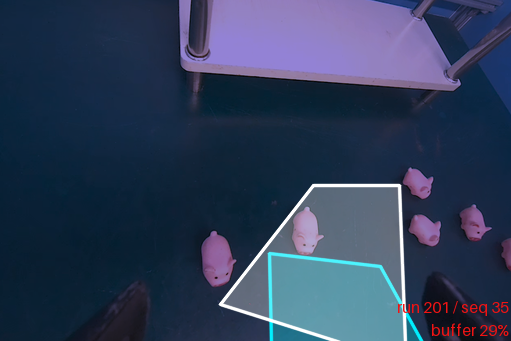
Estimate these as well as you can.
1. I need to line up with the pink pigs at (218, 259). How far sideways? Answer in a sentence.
For the fingers to line up with the pink pigs at (218, 259), the hand should shift 0.065 m left.
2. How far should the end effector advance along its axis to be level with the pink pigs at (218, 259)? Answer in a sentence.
The fingertips would draw even with the pink pigs at (218, 259) after a forward move of 0.134 m.
